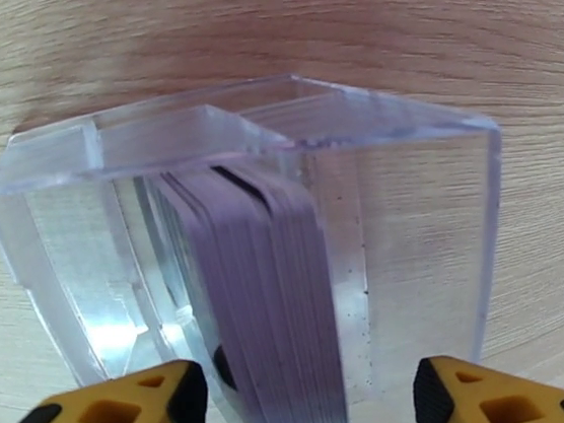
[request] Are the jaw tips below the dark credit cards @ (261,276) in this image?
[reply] Yes.
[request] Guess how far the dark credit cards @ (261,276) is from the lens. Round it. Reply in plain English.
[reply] It's roughly 3 inches from the lens.
